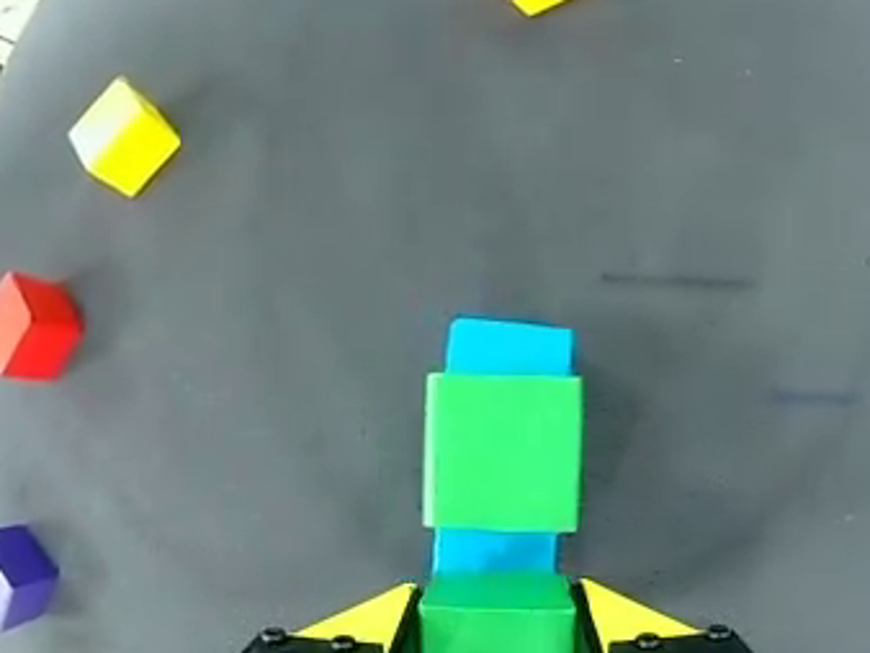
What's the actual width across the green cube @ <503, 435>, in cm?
2.9 centimeters, roughly.
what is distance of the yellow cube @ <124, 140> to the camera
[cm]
That's 14.2 centimeters.
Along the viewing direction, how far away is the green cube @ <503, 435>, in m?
I'd estimate 0.103 meters.
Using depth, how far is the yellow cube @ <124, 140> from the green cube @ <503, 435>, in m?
Straight line: 0.174 meters.
